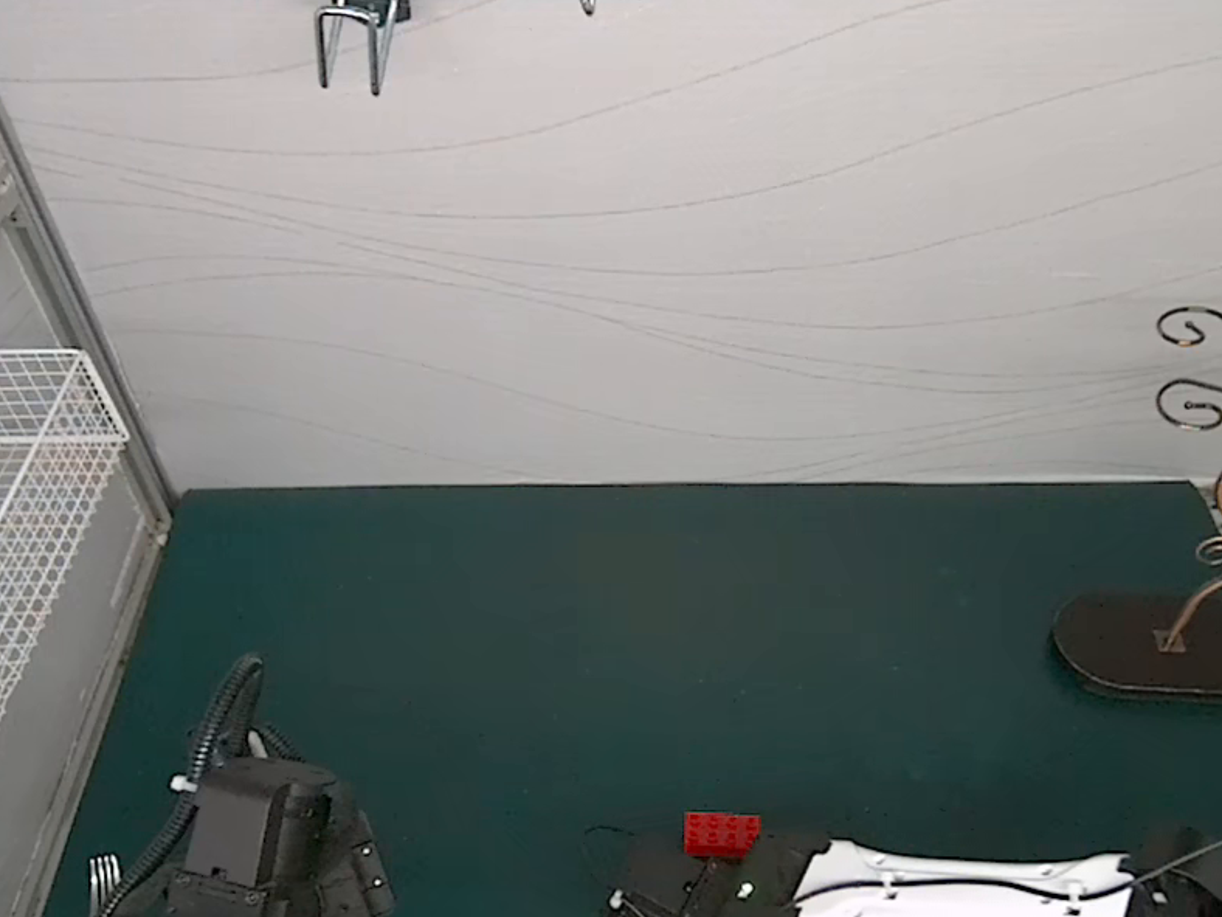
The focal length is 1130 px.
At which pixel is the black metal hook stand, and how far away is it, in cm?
(1129, 641), 110.0 cm
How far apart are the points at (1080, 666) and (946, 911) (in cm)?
59.7
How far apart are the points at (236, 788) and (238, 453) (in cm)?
74.7
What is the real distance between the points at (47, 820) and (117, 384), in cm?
42.7
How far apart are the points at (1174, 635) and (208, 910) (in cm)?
90.0
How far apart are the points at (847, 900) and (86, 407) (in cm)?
60.2
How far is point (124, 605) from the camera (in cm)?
120.1
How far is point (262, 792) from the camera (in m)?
0.552
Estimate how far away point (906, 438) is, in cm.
122.4
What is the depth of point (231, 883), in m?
0.551
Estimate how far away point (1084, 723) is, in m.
1.064
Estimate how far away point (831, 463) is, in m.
1.240
